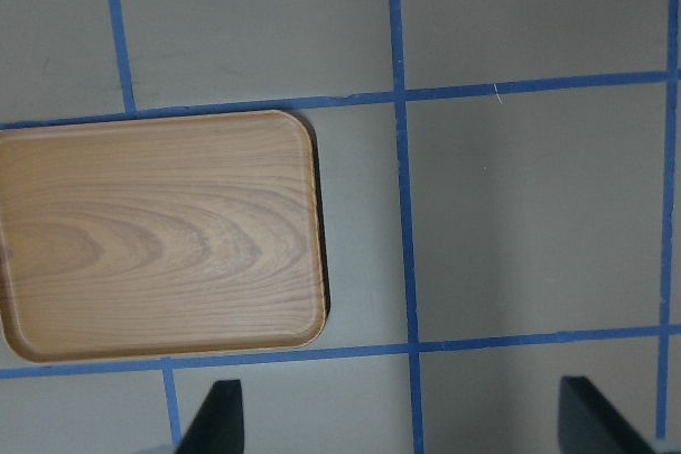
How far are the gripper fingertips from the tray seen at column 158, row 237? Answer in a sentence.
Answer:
The gap is 38.2 centimeters.
